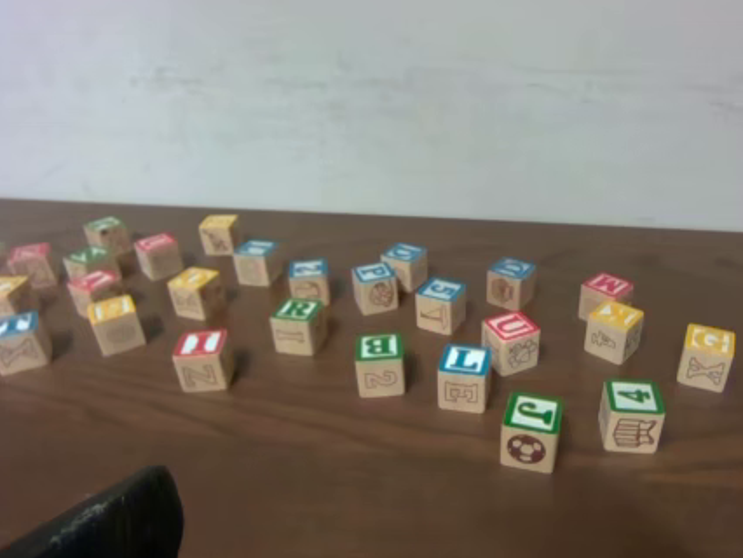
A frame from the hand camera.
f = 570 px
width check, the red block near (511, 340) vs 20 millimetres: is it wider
yes

